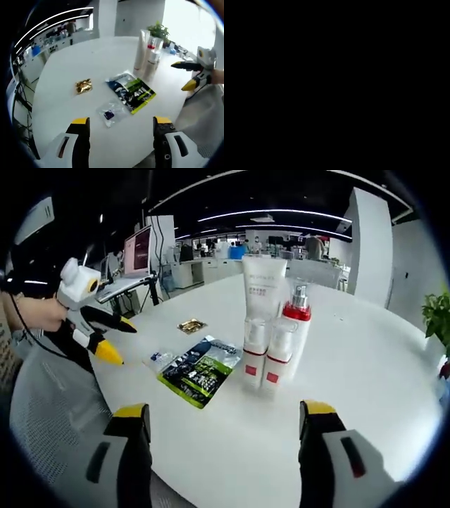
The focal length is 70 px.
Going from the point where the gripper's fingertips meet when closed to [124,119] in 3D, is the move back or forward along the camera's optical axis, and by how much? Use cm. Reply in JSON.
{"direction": "forward", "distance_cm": 5.5}

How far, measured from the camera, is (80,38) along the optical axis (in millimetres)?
883

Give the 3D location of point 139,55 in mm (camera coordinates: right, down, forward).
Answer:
(71, -109, 237)

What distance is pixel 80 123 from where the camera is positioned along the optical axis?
8.3 centimetres

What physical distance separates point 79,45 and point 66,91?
2.218ft

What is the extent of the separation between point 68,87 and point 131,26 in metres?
3.08

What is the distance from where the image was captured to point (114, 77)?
0.29m

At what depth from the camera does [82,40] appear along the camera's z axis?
91.9 cm

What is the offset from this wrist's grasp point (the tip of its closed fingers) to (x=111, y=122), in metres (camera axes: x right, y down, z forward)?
(-0.017, 0.040, 0.049)

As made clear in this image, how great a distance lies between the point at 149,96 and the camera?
23.0cm

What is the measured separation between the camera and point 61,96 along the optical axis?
20.7cm

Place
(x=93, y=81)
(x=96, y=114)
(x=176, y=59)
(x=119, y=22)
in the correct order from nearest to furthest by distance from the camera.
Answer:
(x=96, y=114) → (x=93, y=81) → (x=176, y=59) → (x=119, y=22)

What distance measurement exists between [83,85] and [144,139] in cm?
26.3

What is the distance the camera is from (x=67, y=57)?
1.407ft

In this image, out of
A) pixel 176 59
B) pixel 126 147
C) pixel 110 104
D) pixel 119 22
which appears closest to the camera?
pixel 126 147

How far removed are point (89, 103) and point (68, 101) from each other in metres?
0.08

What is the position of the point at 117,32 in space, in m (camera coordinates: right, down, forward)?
(-0.058, -2.342, 2.613)

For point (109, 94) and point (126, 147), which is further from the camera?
point (109, 94)

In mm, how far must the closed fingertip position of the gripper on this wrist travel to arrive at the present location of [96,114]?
87

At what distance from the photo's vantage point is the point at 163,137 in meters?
0.05

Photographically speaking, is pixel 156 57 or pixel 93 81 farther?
pixel 93 81

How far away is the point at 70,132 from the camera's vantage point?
0.199 ft

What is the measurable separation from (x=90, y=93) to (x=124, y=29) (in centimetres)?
321.6

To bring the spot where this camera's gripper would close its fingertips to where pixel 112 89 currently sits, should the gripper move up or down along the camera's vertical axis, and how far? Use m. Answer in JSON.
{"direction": "up", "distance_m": 0.039}

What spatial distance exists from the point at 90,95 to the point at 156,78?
279 millimetres

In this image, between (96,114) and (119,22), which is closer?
(96,114)

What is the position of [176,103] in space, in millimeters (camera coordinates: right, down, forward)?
(218, 66, 214)
